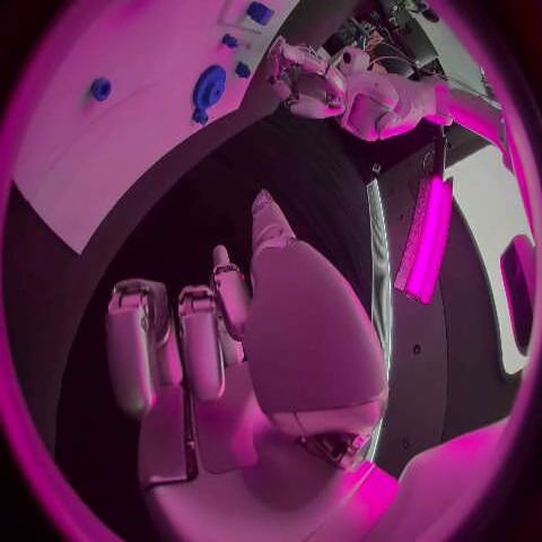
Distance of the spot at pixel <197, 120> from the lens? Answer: It's roughly 7.3in from the lens.
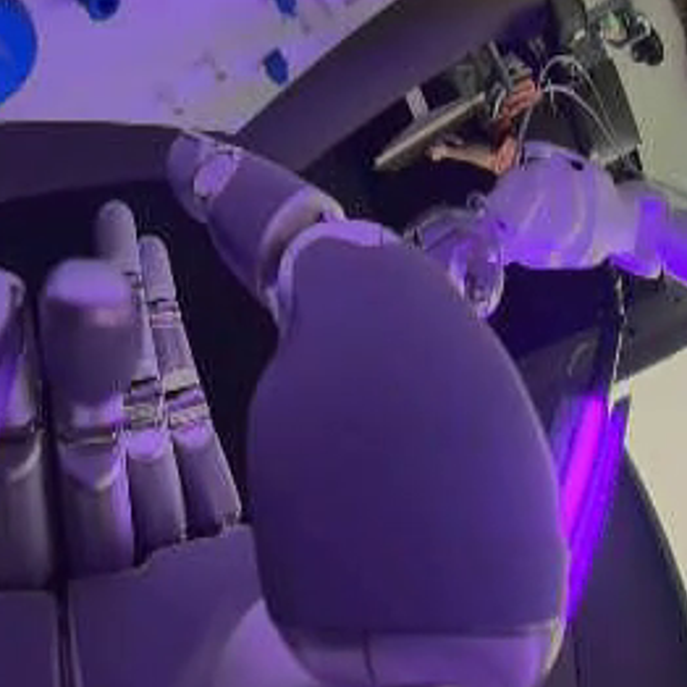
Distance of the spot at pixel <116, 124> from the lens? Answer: It's roughly 8.6in from the lens.
